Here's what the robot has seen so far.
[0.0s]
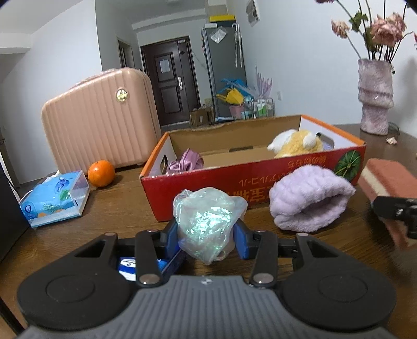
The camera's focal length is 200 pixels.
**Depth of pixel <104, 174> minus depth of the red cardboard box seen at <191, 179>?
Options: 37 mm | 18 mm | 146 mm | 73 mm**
146 mm

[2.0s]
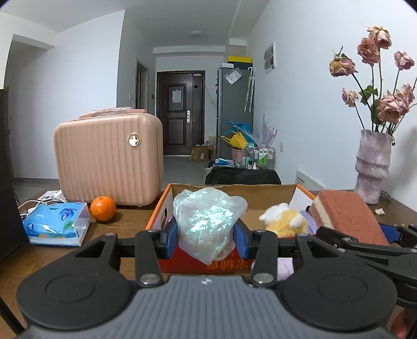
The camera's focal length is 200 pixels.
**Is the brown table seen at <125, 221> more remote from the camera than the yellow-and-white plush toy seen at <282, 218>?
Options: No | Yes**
Yes

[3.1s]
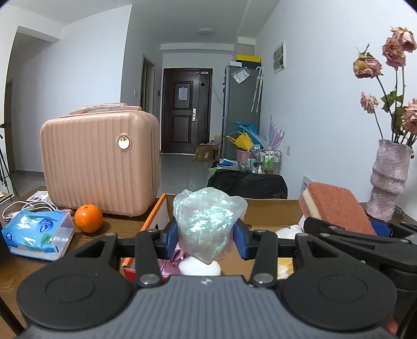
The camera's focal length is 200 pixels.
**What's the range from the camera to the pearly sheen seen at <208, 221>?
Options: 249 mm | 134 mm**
134 mm

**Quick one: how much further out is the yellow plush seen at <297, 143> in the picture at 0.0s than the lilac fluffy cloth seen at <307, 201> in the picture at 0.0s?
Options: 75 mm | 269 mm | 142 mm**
75 mm

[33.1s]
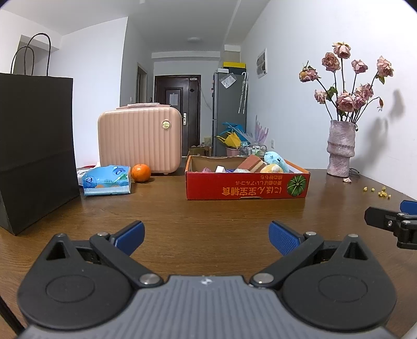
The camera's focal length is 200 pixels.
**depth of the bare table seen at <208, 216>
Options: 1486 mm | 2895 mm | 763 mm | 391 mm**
391 mm

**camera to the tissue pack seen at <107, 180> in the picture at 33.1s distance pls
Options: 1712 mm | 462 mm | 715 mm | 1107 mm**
462 mm

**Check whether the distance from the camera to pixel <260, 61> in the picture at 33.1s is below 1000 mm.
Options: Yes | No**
No

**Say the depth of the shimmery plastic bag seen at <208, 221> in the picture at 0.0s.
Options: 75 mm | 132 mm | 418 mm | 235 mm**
132 mm

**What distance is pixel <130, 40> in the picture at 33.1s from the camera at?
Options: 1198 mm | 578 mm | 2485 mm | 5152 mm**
2485 mm

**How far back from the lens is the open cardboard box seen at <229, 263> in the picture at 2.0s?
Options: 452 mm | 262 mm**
262 mm

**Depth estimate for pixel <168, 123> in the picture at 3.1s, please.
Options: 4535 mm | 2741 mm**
4535 mm

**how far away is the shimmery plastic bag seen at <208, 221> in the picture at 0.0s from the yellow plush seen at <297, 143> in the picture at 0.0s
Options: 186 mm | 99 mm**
186 mm

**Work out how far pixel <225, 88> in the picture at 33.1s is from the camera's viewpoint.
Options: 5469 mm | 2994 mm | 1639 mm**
2994 mm

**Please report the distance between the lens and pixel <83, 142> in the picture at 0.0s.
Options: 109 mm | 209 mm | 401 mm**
401 mm

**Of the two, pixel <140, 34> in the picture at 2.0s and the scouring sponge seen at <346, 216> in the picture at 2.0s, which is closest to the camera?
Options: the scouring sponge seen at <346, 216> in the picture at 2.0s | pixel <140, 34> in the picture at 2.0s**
the scouring sponge seen at <346, 216> in the picture at 2.0s

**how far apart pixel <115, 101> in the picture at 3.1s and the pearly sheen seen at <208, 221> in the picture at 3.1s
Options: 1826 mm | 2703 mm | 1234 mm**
2703 mm

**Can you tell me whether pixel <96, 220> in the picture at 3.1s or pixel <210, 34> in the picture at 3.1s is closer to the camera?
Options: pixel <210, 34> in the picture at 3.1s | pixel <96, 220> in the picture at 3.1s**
pixel <96, 220> in the picture at 3.1s

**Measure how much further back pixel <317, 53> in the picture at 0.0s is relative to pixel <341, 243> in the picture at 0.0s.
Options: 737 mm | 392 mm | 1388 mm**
737 mm

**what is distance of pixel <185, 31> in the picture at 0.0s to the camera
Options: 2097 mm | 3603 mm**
3603 mm

